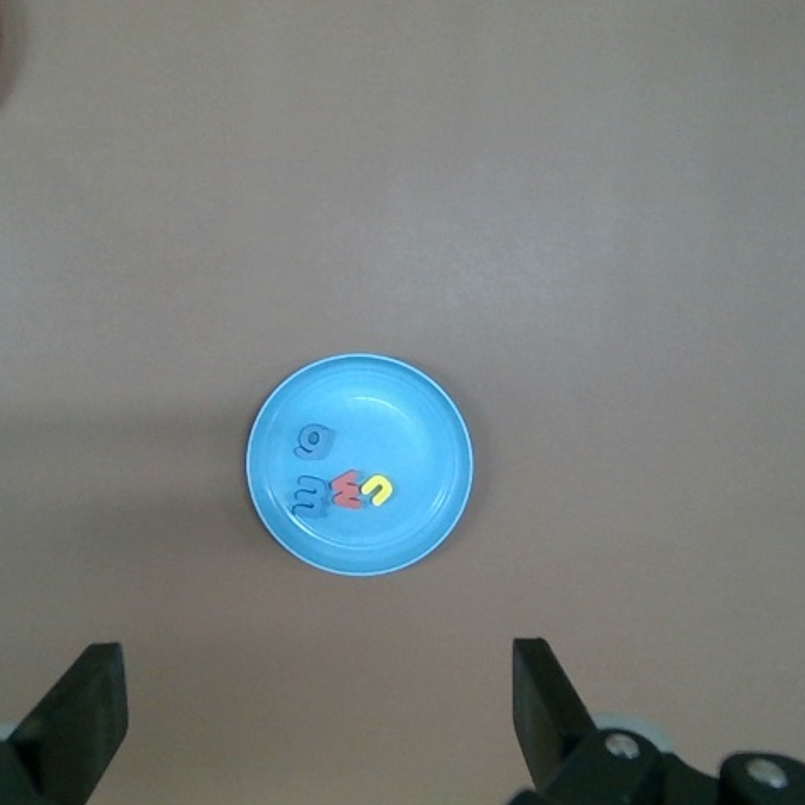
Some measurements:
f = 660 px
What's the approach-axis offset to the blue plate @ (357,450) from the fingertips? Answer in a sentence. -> Ignoring sideways offset, the blue plate @ (357,450) is ahead of the fingertips along the gripper's axis by 42.4 centimeters.
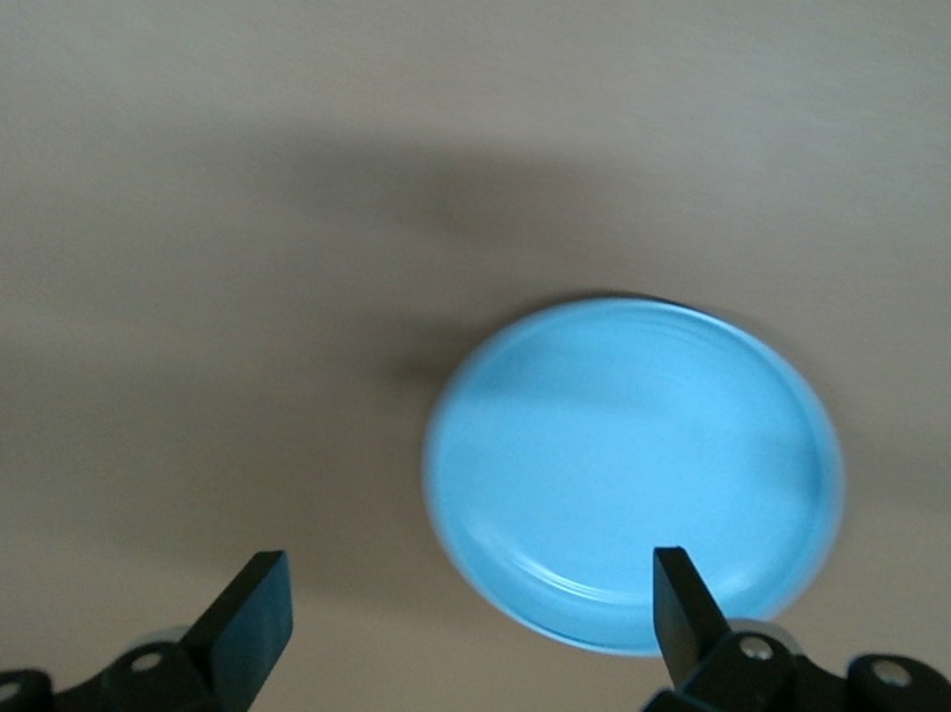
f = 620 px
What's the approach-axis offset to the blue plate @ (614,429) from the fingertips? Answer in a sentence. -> Ignoring sideways offset, the blue plate @ (614,429) is ahead of the fingertips along the gripper's axis by 14.8 centimeters.
